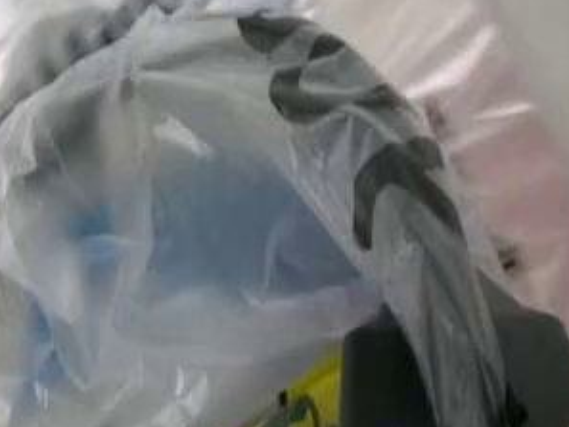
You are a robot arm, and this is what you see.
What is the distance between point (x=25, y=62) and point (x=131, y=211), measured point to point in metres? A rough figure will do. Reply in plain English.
A straight line from point (x=25, y=62) to point (x=131, y=211) would be 0.25 meters long.
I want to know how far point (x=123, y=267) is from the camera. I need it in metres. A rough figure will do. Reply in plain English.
Point (x=123, y=267) has a depth from the camera of 0.18 meters.
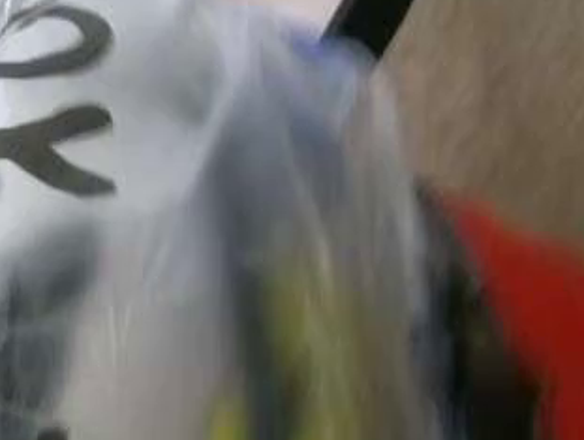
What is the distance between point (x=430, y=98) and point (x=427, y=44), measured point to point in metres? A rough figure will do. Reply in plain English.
A straight line from point (x=430, y=98) to point (x=427, y=44) would be 0.03 meters long.
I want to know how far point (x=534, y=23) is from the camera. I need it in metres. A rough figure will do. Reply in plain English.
Point (x=534, y=23) has a depth from the camera of 0.38 meters.
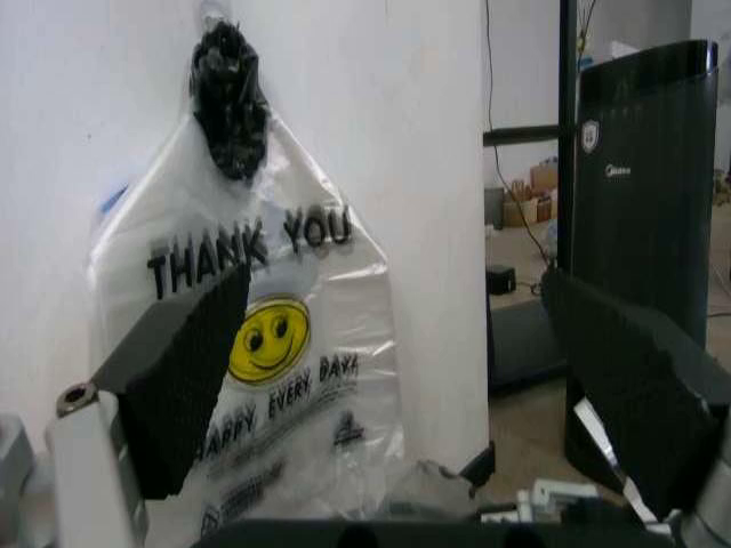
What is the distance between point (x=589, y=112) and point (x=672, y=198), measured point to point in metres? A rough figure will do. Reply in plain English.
A straight line from point (x=589, y=112) to point (x=672, y=198) would be 0.18 meters long.
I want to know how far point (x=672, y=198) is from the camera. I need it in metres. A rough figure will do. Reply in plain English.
Point (x=672, y=198) has a depth from the camera of 0.64 meters.
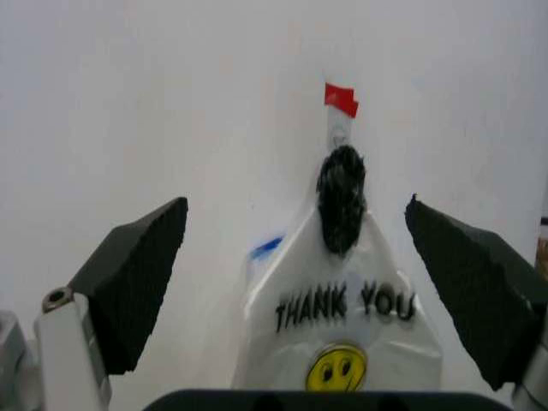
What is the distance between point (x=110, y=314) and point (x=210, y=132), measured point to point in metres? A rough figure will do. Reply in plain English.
A straight line from point (x=110, y=314) to point (x=210, y=132) would be 0.32 meters long.
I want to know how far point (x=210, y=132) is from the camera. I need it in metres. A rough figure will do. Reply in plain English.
Point (x=210, y=132) has a depth from the camera of 0.38 meters.
